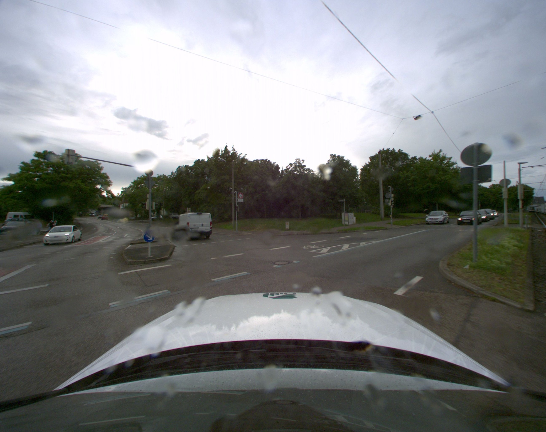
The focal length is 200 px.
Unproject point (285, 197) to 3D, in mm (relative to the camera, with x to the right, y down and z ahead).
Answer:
(1071, -2280, 26723)

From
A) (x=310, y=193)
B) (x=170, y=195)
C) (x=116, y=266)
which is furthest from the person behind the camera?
(x=170, y=195)

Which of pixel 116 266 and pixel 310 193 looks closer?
pixel 116 266

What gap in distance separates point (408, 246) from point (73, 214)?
52716mm

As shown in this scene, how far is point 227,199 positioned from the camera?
33.6 meters

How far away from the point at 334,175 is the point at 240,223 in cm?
1491

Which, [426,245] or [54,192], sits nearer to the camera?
[426,245]

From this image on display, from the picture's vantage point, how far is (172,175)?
5079 centimetres

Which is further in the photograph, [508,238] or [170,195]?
[170,195]

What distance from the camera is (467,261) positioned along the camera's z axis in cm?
520

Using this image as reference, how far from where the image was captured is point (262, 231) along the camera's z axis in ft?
73.5

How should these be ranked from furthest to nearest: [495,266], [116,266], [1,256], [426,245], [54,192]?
[54,192] → [1,256] → [426,245] → [116,266] → [495,266]

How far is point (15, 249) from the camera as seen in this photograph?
1472cm

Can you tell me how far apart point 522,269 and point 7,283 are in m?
13.3

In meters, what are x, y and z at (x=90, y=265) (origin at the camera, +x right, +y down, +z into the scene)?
(-7.13, 1.93, 7.81)

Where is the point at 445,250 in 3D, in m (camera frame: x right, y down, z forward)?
(6.28, 1.32, 7.59)

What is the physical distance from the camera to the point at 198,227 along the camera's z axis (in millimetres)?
16346

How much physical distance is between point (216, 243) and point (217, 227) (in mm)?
20370

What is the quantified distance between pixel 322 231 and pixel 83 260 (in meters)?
16.1

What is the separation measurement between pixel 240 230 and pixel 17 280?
19.6 m

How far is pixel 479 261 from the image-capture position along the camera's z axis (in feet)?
17.1

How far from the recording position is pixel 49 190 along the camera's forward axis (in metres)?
33.2

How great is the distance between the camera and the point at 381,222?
2734cm
